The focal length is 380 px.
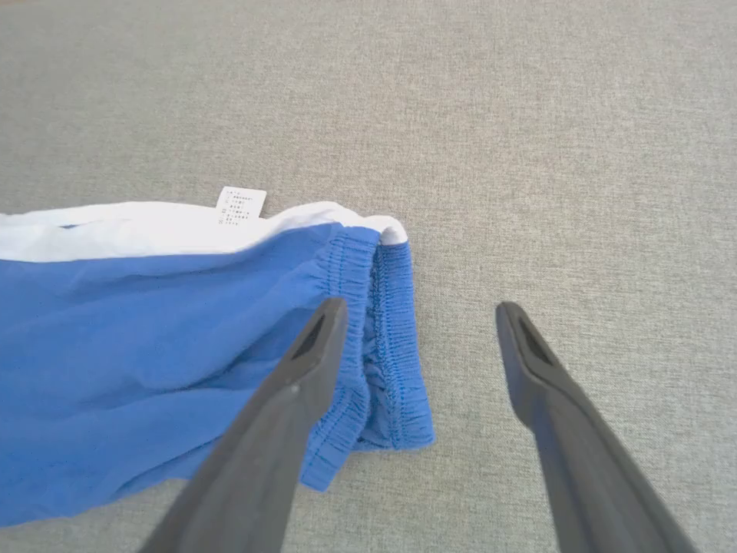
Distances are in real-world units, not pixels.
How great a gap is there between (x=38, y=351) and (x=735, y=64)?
439 millimetres

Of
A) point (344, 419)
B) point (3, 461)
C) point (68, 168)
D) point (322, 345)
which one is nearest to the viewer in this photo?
point (322, 345)

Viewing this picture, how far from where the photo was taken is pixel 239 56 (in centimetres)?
27.5

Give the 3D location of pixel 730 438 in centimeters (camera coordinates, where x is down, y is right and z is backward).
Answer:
(7.4, 16.4, -15.3)

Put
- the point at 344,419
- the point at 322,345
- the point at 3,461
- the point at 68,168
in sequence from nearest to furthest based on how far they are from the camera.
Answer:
the point at 322,345 < the point at 344,419 < the point at 3,461 < the point at 68,168

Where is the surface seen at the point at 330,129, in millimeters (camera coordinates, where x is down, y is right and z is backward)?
(-91, -23, -237)

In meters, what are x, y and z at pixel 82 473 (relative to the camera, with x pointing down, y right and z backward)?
(0.094, -0.136, -0.190)

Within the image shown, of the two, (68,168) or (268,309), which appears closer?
(268,309)

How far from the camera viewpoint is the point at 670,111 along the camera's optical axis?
0.672 feet

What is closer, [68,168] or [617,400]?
[617,400]

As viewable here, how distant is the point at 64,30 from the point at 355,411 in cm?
40.0

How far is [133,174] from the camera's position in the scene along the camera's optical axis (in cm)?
25.1

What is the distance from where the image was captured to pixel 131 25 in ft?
1.03

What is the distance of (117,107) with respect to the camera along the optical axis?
0.28 metres

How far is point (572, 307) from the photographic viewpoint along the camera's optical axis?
179mm

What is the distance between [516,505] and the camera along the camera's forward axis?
0.16 m

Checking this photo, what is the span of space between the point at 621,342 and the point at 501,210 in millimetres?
89

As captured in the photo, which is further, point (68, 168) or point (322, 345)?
point (68, 168)

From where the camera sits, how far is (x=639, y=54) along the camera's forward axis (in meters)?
0.22

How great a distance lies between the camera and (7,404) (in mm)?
204

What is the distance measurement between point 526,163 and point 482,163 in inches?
0.97

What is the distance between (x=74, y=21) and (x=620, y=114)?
0.43 meters

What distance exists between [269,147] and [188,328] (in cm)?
11.7
